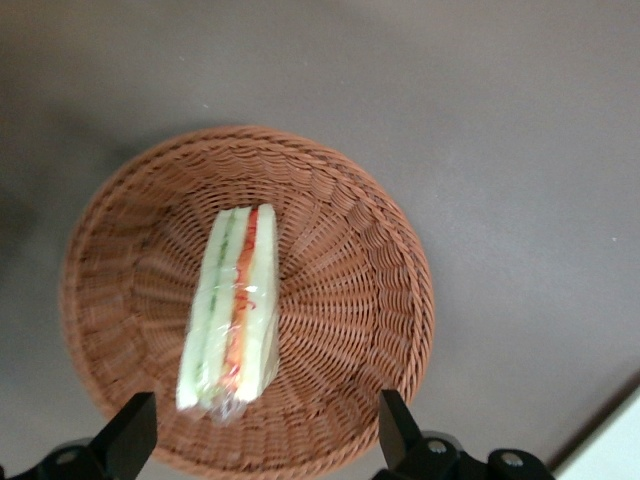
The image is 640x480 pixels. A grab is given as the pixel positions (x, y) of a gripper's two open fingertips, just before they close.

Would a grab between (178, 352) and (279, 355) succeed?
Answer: Yes

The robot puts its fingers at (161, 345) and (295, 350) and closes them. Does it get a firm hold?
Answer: Yes

